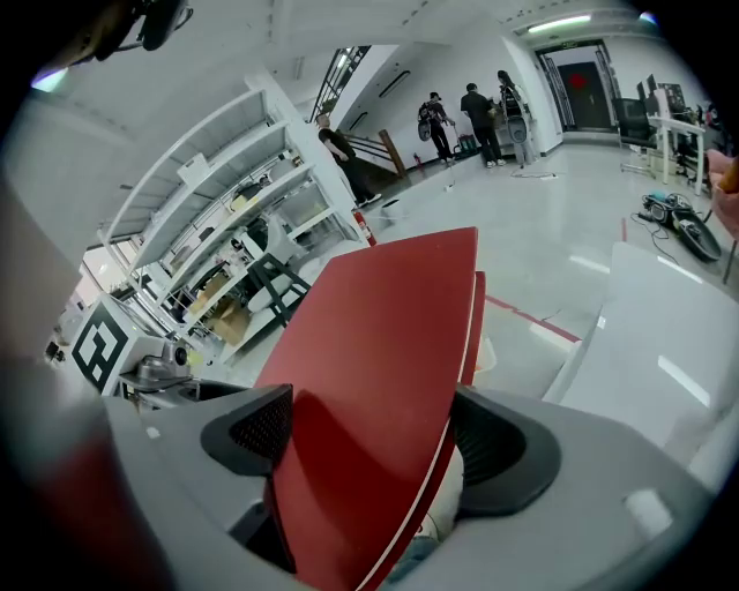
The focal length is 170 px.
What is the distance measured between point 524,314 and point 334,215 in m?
2.020

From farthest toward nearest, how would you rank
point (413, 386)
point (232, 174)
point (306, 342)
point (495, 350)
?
point (232, 174) → point (495, 350) → point (306, 342) → point (413, 386)

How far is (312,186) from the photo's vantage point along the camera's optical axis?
128.7 centimetres

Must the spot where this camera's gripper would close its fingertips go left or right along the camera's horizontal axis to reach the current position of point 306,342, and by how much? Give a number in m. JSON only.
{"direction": "left", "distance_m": 0.035}

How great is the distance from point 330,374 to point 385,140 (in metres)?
4.966

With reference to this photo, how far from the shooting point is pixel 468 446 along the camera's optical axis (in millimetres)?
60

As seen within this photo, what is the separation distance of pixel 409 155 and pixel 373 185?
1892mm

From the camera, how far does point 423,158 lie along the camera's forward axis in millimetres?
4112

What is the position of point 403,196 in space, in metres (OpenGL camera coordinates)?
(0.466, 1.411, -2.142)

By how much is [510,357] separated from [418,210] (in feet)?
7.123

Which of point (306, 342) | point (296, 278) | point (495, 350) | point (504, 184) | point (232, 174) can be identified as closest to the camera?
point (306, 342)

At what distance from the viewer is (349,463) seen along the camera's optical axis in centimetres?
6.2

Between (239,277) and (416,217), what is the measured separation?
1.986 m

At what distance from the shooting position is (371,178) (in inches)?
157.77

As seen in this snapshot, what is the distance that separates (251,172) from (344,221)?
1.164 metres

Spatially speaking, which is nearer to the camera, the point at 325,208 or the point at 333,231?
the point at 325,208

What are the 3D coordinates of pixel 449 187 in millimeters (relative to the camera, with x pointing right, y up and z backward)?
(1228, 1730, -2258)

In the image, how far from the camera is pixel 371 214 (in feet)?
6.916

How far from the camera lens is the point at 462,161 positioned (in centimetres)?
230.1

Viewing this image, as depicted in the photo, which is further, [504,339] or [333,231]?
[333,231]

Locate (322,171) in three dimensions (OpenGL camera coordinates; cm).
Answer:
(-48.0, 134.5, -154.3)

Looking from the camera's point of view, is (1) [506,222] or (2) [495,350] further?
(1) [506,222]

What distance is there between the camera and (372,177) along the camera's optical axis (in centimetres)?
402.0

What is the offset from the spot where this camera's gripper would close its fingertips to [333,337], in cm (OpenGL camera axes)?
(-1.5, 3.0, 0.0)

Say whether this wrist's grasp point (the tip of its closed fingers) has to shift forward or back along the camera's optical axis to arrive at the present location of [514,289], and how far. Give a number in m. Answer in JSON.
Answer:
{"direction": "forward", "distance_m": 0.576}

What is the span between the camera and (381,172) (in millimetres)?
4052

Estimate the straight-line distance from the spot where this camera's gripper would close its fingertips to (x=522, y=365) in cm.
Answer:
66.4
